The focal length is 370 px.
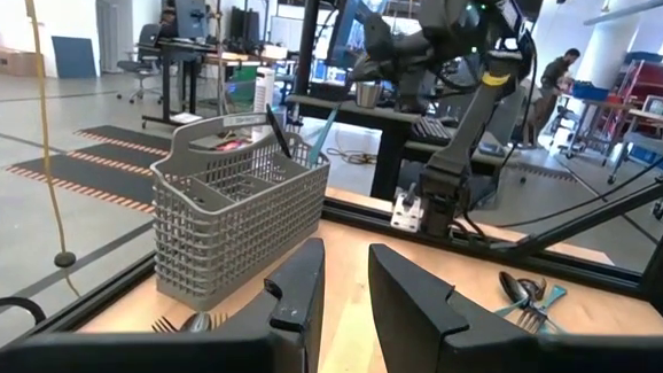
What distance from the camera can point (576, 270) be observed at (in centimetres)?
64.6

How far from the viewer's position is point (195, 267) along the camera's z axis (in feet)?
1.344

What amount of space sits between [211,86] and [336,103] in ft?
12.254

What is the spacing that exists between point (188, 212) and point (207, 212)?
0.078 ft

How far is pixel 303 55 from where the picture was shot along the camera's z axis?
128.4 cm

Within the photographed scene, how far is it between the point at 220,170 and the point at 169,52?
3.744m

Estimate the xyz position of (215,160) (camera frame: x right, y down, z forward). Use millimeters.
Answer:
(-156, -35, 495)

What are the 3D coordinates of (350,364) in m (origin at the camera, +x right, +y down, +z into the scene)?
(0.020, 0.190, 0.391)

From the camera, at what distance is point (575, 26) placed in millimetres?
4673

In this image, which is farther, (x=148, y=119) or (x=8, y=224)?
(x=148, y=119)

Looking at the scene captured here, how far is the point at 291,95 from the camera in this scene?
1.294m

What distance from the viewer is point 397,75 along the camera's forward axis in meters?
0.568

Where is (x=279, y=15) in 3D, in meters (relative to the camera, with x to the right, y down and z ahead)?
(-0.659, -2.146, 4.688)

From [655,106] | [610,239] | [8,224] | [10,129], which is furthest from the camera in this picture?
[655,106]

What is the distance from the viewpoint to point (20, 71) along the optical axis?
5.146 metres

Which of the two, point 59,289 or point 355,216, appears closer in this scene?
point 355,216

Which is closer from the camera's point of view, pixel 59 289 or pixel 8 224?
pixel 59 289

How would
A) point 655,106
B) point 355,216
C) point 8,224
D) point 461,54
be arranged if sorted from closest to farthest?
point 461,54 → point 355,216 → point 8,224 → point 655,106

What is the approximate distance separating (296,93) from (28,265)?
5.090 feet

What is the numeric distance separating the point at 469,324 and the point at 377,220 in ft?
2.143

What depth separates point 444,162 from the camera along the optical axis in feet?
2.174

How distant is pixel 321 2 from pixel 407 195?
80.4 centimetres

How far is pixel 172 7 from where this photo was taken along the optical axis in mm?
3534
